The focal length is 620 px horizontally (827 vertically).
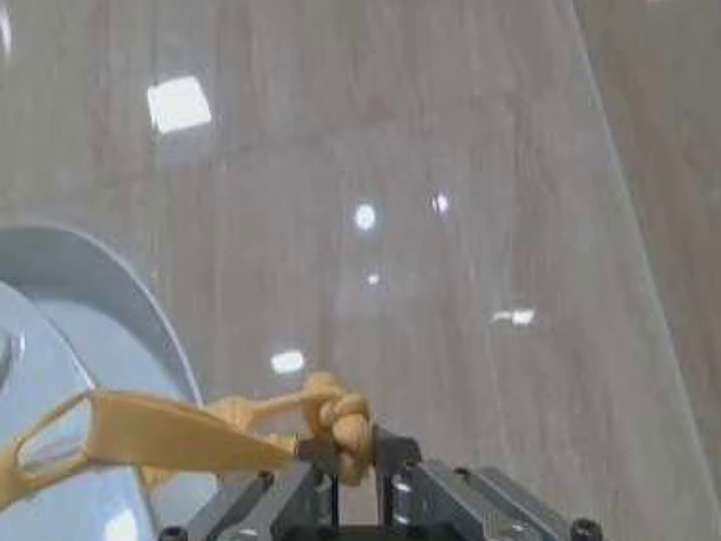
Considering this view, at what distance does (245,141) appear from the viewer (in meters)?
0.655

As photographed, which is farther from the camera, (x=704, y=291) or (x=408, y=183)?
(x=408, y=183)

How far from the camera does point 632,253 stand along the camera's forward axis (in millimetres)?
509

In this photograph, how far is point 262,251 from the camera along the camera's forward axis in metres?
0.600

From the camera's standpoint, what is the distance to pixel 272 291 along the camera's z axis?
580 millimetres

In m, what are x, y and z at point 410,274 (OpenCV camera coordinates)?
(0.045, 0.002, 0.556)

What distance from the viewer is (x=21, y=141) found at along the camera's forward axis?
0.694m

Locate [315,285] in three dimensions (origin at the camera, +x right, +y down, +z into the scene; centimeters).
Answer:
(-4.2, 1.1, 57.3)

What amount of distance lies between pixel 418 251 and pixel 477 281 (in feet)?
0.193

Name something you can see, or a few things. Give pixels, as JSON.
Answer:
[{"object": "toilet lid", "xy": [55, 274]}, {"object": "yellow strap", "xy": [179, 439]}]

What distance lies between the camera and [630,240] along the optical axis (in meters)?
0.514

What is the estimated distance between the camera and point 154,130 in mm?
676

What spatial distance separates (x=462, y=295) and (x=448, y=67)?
0.674ft

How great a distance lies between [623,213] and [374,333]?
22.4cm

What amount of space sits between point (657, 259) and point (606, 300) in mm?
45

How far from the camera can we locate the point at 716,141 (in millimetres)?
402

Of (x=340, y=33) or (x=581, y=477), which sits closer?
(x=581, y=477)
